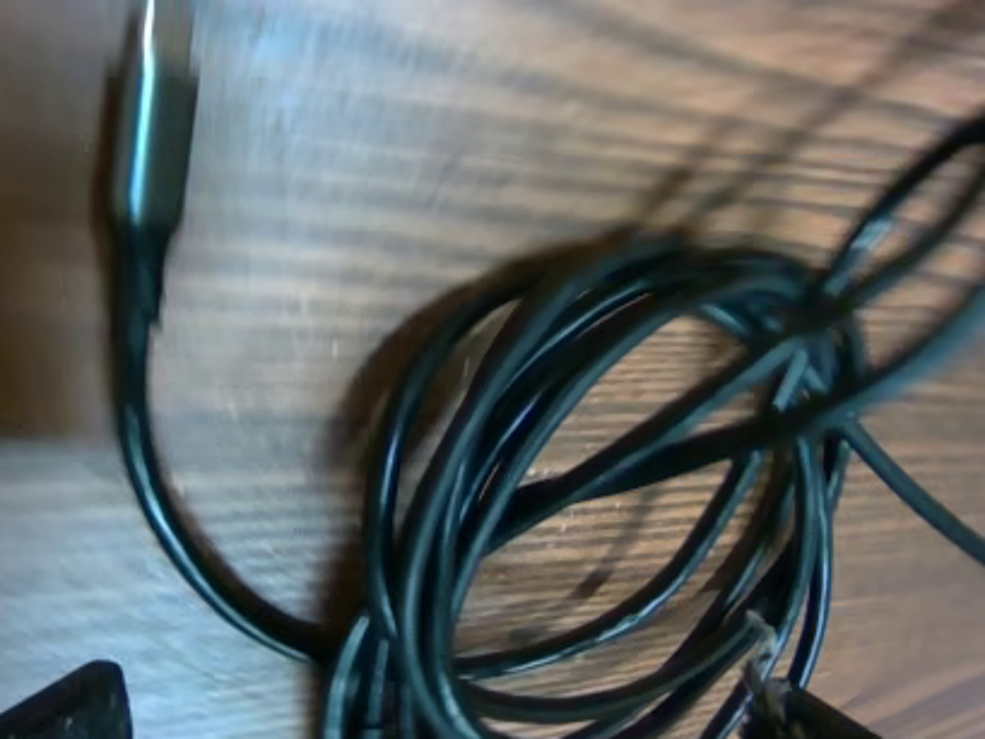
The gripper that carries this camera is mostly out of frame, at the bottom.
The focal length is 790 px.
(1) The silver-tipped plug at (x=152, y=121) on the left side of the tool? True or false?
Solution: True
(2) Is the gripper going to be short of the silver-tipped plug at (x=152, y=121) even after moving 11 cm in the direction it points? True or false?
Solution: False
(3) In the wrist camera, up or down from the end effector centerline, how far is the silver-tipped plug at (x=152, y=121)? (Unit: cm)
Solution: 6.3 cm up
